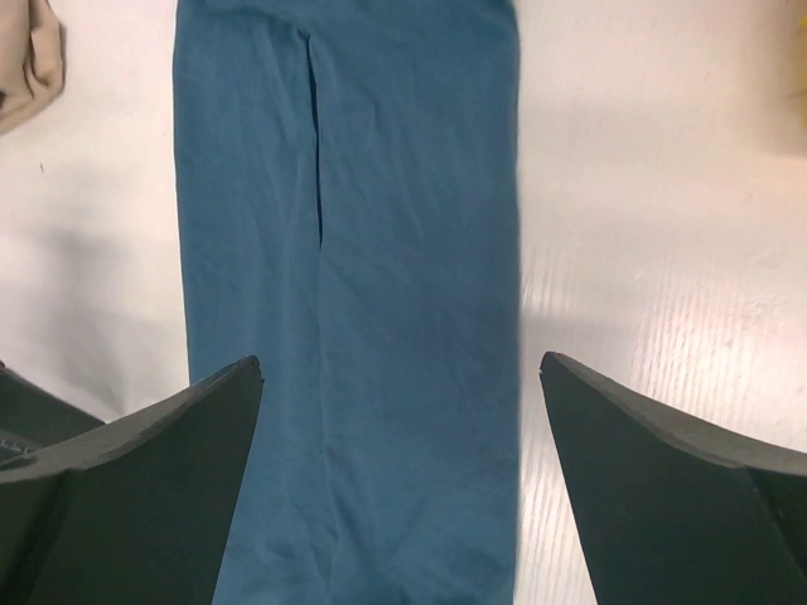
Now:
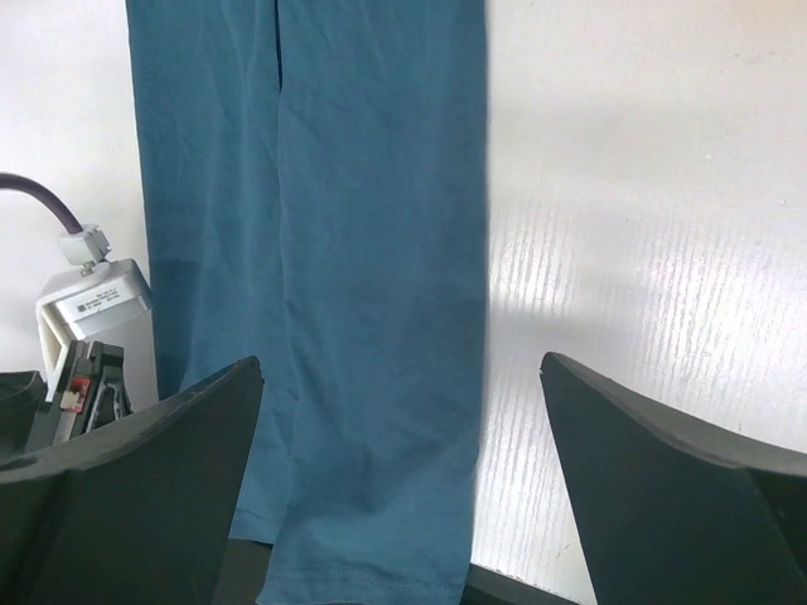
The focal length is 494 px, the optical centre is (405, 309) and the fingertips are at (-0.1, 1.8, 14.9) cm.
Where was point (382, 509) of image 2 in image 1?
out of view
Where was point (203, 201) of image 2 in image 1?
[244, 341]
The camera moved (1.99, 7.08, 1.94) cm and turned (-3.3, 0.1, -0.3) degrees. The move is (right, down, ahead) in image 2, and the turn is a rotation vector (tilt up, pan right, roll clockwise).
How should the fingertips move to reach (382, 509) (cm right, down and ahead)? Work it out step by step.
Same point in image 1: out of view, so can't triangulate
Estimated depth ≈ 26.6 cm
Right of the camera = (x − centre x) × depth / focal length = (382 − 405) × 26.6 / 494 = -1.2 cm
Down from the camera = (y − centre y) × depth / focal length = (509 − 309) × 26.6 / 494 = 10.8 cm
Offset = (right, down, depth) − fingertips = (-1.2, 10.8, 26.6) − (-0.1, 1.8, 14.9) = (-1.1, 9.0, 11.7) cm
If I closed now, would that point be between the fingertips? no
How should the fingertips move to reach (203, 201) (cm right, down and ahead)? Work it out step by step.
Same point in image 1: (244, 341)
Lens distortion: small
Without the rotation = (244, 341) rotated by (3.3, -0.1, 0.3) degrees = (243, 312)
Parallax in y = 312 − 201 = 111 px
Pixels from centre = 312 − 309 = 3 px
Depth = (focal length × move down − pixels from centre × move ahead) / parallax = (494 × 7.08 − 3 × 1.94) / 111 = (3497.52 − 5.82) / 111 = 3491.7 / 111 = 31.5 cm
Right of the camera = (x − centre x) × depth / focal length = (203 − 405) × 31.5 / 494 = -12.9 cm
Down from the camera = (y − centre y) × depth / focal length = (201 − 309) × 31.5 / 494 = -6.9 cm
Offset = (right, down, depth) − fingertips = (-12.9, -6.9, 31.5) − (-0.1, 1.8, 14.9) = (-12.8, -8.7, 16.6) cm
If I closed now, would that point be between the fingertips? no
